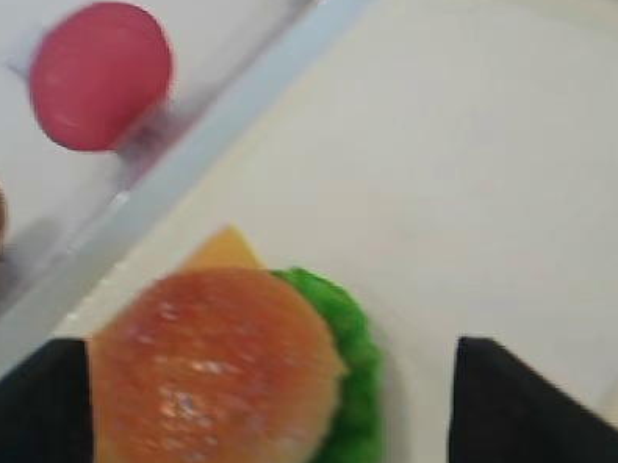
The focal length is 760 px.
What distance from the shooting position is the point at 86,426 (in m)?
0.12

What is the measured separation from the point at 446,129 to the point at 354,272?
3.21 inches

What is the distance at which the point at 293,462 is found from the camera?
0.24m

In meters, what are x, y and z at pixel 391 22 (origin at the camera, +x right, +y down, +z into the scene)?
(0.043, -0.109, 0.401)

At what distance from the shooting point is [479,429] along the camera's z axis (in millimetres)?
108

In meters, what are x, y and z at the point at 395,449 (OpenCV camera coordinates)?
(0.033, 0.083, 0.293)

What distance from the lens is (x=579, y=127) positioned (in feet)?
1.10

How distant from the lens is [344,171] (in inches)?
14.27

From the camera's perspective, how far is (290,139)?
0.38 meters

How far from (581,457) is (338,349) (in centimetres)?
21.1

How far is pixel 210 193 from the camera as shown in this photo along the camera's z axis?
38.2 centimetres

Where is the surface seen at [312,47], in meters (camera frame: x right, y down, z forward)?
(0.002, -0.095, 0.396)

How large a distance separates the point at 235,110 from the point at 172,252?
3.08 inches

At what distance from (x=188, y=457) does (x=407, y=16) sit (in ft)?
0.85

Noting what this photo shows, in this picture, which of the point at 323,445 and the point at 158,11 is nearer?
the point at 323,445

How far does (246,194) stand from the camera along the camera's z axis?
37.4 cm

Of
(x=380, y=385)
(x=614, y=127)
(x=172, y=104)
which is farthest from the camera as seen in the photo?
(x=172, y=104)

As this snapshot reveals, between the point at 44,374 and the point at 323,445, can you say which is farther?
the point at 323,445

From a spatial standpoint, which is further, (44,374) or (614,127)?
(614,127)

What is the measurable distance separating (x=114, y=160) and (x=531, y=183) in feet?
0.73

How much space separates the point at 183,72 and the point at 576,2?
20.9 centimetres

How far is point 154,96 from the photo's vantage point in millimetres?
395

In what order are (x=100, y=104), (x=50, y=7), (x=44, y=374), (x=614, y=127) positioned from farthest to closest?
(x=50, y=7) > (x=100, y=104) > (x=614, y=127) > (x=44, y=374)
